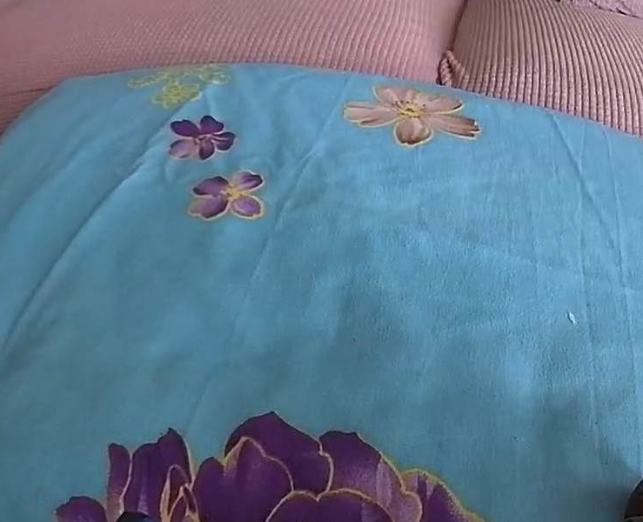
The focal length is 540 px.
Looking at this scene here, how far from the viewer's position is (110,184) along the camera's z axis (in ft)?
0.951

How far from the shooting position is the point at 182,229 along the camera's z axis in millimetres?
263

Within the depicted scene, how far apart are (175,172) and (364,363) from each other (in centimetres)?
16.3

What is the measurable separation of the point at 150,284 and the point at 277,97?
0.179 metres

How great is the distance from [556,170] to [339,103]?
0.486 ft

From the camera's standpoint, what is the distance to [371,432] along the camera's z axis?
0.185 meters

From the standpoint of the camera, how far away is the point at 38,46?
534mm

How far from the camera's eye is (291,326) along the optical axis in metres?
0.221

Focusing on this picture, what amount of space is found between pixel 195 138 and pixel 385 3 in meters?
0.368

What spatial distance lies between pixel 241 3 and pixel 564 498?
56.6 centimetres

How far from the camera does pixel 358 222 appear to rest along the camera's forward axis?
267 millimetres

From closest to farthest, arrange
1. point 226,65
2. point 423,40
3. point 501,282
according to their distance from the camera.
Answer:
point 501,282, point 226,65, point 423,40

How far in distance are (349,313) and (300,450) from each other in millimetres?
67

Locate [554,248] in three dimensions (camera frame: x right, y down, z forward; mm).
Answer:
(120, -10, 259)

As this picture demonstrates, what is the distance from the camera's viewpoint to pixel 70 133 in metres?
0.335

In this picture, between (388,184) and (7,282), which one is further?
(388,184)

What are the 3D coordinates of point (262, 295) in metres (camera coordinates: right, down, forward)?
(-0.026, 0.015, 0.232)

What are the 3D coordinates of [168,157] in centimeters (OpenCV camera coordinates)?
(-9.1, -6.3, 30.7)

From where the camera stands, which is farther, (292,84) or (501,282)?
(292,84)

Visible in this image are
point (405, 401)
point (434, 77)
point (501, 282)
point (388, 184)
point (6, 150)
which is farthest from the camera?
point (434, 77)

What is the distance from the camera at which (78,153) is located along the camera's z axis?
314mm

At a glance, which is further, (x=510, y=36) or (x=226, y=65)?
(x=510, y=36)

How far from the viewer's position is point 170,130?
328mm
